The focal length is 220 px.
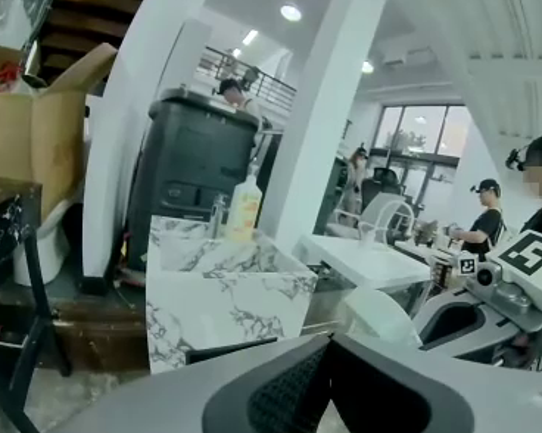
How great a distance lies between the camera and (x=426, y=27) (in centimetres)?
127.3

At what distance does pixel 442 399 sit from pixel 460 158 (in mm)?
5984

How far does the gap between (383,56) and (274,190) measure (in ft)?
16.597

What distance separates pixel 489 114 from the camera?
1.909m

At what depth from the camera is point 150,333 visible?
1.574 ft

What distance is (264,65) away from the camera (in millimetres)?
4751

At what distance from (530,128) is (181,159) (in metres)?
4.101

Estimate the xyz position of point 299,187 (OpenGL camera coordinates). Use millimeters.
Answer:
(134, 138, -1056)

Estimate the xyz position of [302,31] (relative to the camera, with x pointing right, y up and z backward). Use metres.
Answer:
(0.458, 4.035, -4.047)

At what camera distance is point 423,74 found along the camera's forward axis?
3834mm

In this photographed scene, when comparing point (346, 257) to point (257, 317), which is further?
point (346, 257)

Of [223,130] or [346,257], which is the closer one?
[346,257]

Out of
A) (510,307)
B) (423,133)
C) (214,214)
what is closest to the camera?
(510,307)

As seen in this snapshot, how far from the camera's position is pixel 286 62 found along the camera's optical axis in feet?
15.460

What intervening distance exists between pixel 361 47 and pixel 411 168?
17.735 ft

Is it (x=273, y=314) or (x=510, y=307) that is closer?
(x=510, y=307)

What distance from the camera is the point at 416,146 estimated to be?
503.2 centimetres

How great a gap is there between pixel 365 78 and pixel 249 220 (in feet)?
19.177

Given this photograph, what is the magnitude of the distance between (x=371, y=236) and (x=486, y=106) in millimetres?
2650

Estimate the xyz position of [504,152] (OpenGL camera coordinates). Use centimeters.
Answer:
(400.1, 120.3, -246.2)

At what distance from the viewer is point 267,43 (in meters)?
4.402

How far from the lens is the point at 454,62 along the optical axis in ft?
4.762

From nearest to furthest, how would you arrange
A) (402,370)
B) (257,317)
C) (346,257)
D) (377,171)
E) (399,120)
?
(402,370), (257,317), (346,257), (377,171), (399,120)
